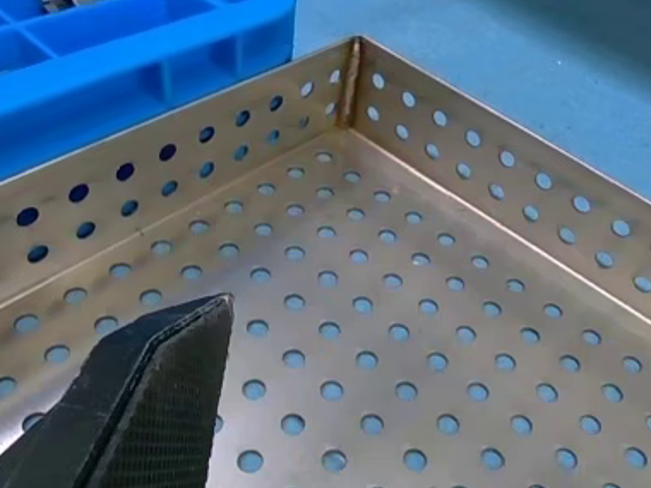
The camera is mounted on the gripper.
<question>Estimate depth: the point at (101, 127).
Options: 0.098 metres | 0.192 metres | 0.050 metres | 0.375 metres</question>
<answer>0.192 metres</answer>
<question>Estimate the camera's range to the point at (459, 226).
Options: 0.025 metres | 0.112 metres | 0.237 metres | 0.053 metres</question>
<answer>0.237 metres</answer>
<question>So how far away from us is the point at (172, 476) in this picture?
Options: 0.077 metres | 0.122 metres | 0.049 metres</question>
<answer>0.077 metres</answer>
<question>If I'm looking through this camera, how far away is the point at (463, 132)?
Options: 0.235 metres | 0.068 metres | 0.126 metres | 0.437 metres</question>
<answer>0.235 metres</answer>
